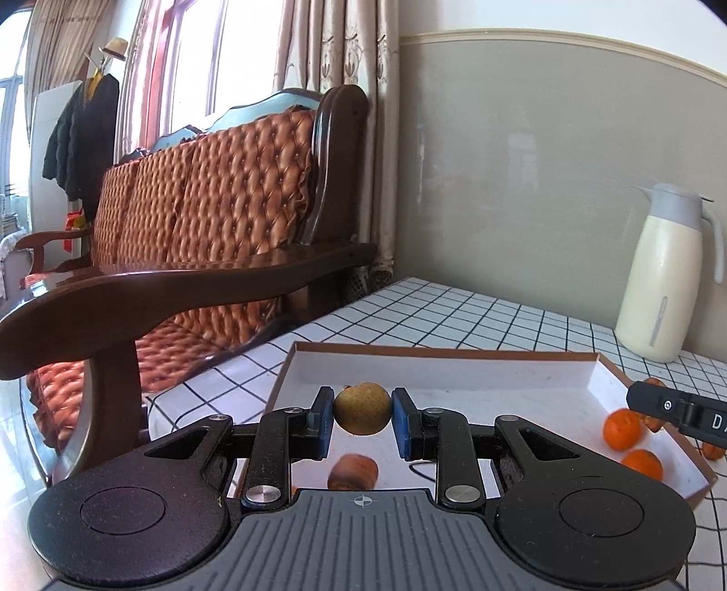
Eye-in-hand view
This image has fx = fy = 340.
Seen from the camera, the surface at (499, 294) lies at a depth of 64.7 centimetres.
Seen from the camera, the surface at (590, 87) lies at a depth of 41.9 centimetres.
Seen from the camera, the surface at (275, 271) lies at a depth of 46.6 centimetres.
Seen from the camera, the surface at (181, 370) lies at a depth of 57.1 centimetres.
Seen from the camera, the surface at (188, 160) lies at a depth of 82.9 centimetres.
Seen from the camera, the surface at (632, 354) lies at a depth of 40.6 centimetres.
